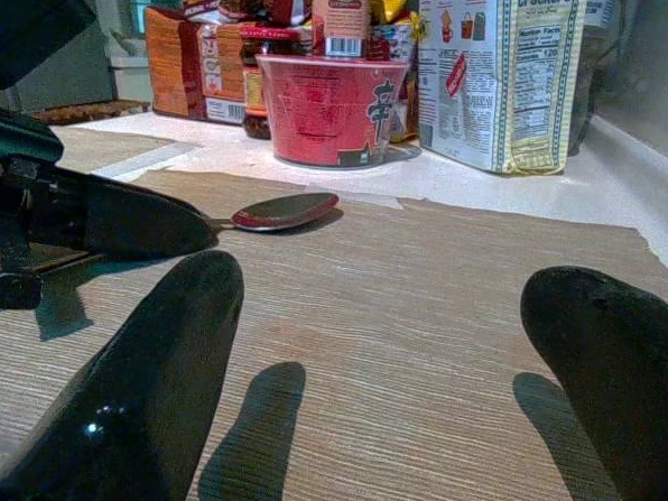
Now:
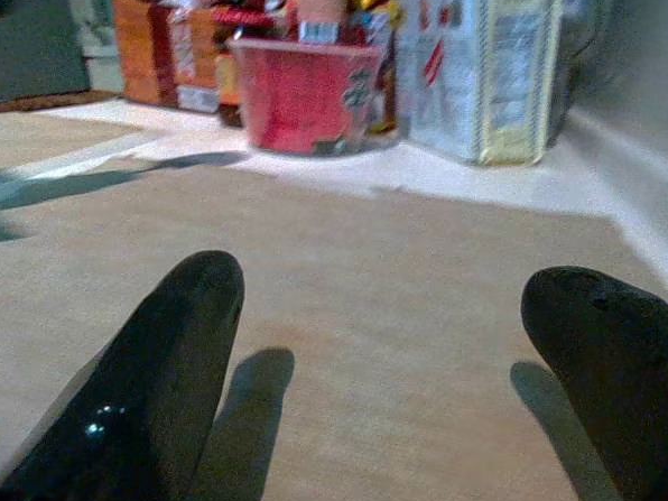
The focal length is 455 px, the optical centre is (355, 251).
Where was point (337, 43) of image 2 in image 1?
[362, 56]
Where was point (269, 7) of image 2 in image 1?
[295, 21]
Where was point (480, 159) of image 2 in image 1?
[503, 169]
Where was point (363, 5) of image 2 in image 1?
[386, 17]
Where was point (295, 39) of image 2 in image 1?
[321, 54]
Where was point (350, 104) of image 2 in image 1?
[375, 117]
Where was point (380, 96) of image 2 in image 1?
[403, 108]
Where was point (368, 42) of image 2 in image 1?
[391, 54]
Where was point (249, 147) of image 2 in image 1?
[276, 158]
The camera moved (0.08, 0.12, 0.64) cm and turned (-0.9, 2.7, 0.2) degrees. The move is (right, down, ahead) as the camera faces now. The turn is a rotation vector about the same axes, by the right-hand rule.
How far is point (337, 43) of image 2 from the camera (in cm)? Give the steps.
Match in image 1: (362, 56)
Lens distortion: small
With the camera's turn undone = (362, 56) rotated by (0.9, -2.7, -0.2) degrees = (340, 47)
Parallax in y = 47 − 43 = 4 px, too small to triangulate
Depth ≈ 38.1 cm
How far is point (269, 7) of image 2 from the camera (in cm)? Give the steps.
Match in image 1: (295, 21)
Lens distortion: small
With the camera's turn undone = (295, 21) rotated by (0.9, -2.7, -0.2) degrees = (272, 10)
Parallax in x = 272 − 269 = 3 px, too small to triangulate
Depth ≈ 46.3 cm
